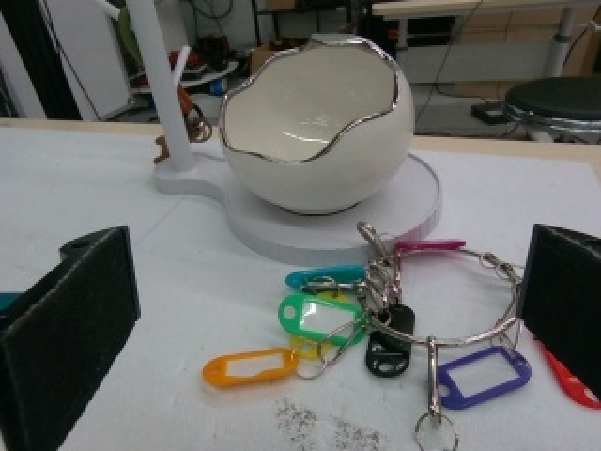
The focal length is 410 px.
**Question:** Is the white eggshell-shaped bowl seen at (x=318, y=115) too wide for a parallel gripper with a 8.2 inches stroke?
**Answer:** no

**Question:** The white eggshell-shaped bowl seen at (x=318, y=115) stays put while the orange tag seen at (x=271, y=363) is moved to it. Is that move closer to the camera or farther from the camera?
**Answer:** farther

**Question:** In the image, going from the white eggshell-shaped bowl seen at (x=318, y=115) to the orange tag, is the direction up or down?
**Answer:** down

